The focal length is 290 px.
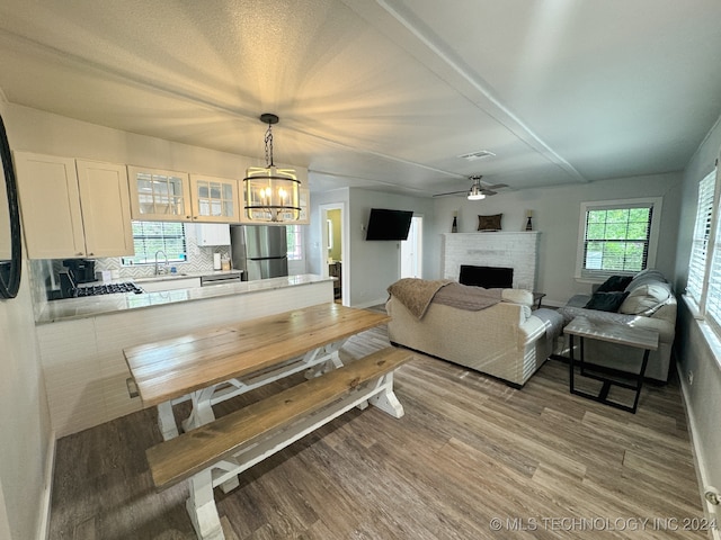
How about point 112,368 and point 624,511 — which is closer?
point 624,511

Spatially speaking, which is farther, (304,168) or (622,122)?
(304,168)

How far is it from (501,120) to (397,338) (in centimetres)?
258

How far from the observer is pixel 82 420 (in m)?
2.22

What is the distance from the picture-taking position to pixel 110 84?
5.77 ft

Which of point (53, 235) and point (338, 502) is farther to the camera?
point (53, 235)

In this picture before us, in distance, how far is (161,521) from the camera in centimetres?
152

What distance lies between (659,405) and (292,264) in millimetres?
6214

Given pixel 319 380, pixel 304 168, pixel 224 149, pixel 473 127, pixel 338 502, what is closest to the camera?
pixel 338 502

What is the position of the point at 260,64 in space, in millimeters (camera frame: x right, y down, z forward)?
(-541, -1116, 1559)

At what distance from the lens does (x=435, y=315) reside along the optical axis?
10.4 feet

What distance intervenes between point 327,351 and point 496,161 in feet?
10.2

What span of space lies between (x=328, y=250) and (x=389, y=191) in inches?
79.7

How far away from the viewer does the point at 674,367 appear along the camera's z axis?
3.10 meters

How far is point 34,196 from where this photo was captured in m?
2.07

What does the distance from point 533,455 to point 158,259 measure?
17.5 ft

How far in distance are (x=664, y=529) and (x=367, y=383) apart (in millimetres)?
1727

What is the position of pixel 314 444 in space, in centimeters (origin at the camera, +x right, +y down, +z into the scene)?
(-33, 125, 205)

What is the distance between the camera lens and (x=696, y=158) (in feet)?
10.6

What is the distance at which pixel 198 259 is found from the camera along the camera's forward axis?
4.91 metres

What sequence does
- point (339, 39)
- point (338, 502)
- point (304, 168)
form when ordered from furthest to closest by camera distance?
1. point (304, 168)
2. point (338, 502)
3. point (339, 39)

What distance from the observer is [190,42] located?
138 cm

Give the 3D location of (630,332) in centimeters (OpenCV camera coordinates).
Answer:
(232, 54, 247)
